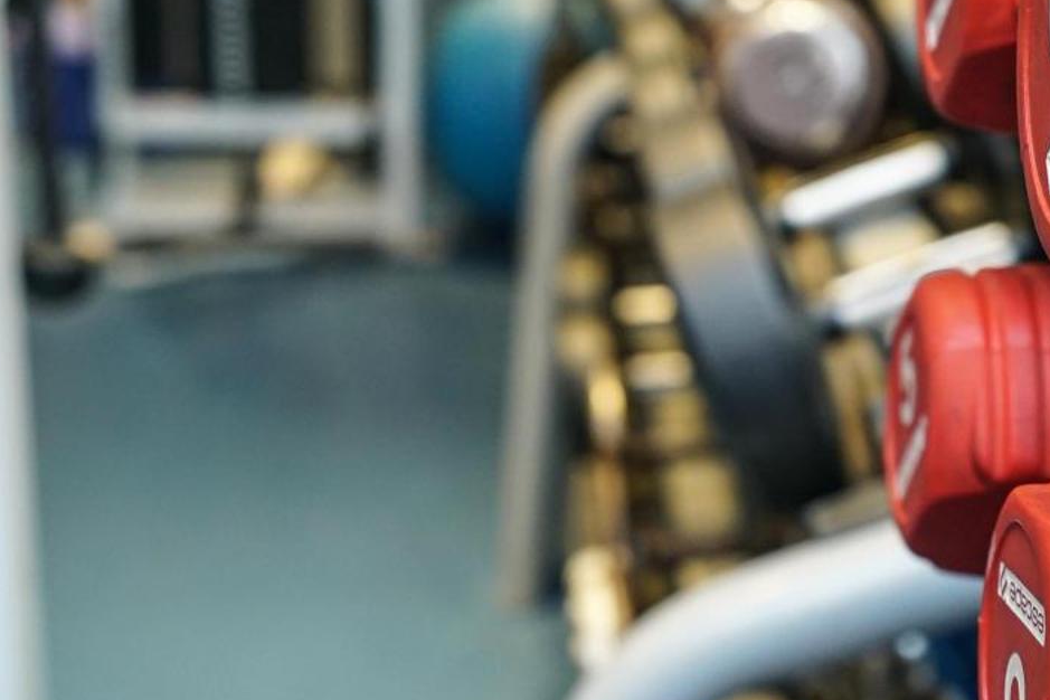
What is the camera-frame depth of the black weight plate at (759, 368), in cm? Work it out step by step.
Edges: (693, 200), (804, 506)
Physical size across the view ≈ 27.0 cm
Size in pixels = √((804 - 693)² + (506 - 200)²) = 326 px
Focal length ≈ 1870 px
Depth = focal length × physical size / size in pixels = 1870 × 27.0 / 326 = 154.9 cm
